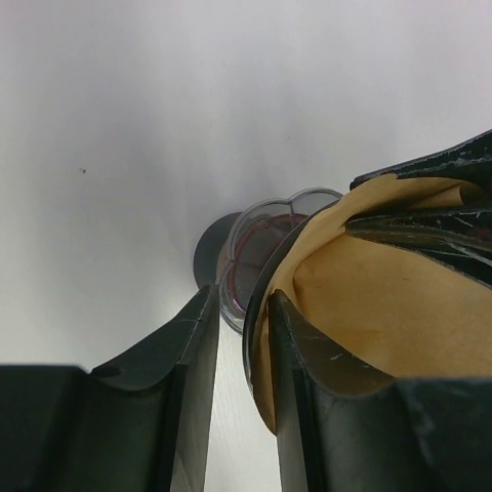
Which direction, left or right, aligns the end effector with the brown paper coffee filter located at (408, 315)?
right
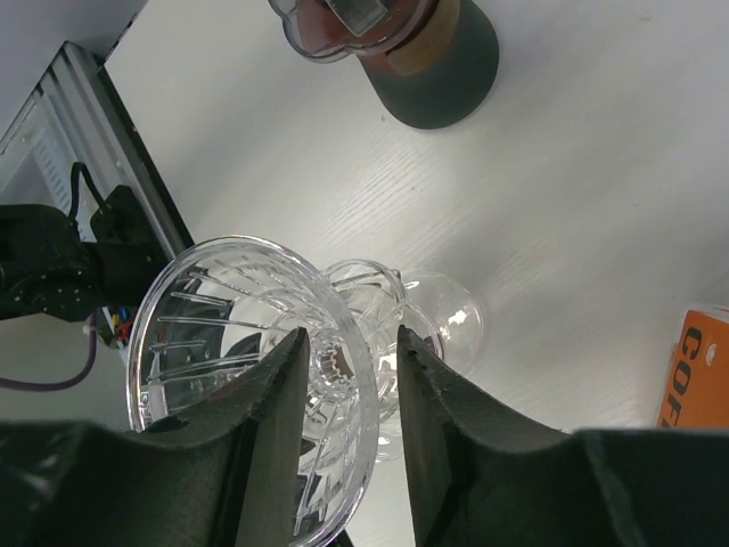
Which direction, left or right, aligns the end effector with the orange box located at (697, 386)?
right
